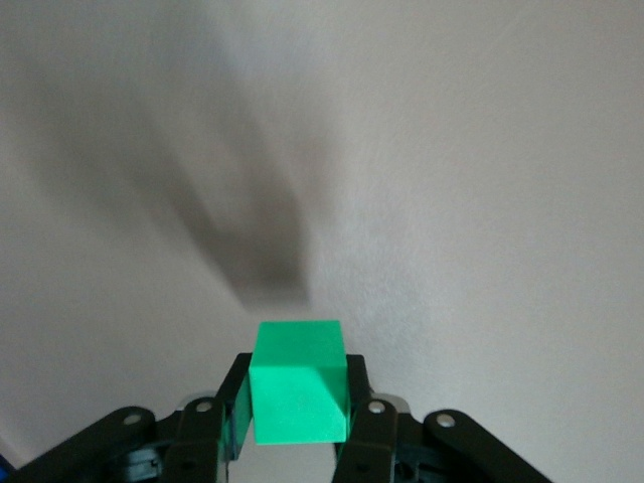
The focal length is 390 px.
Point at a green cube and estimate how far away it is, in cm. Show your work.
Location: (299, 382)
Edges: (297, 321), (301, 443)
Apparent size = √((301 − 297)² + (443 − 321)²) = 122 px
True size ≈ 4.7 cm
Distance from the camera = focal length × true size / apparent size = 390 × 4.7 / 122 = 15.0 cm
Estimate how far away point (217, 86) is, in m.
0.16
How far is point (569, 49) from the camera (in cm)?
16.7
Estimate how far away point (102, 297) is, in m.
0.20
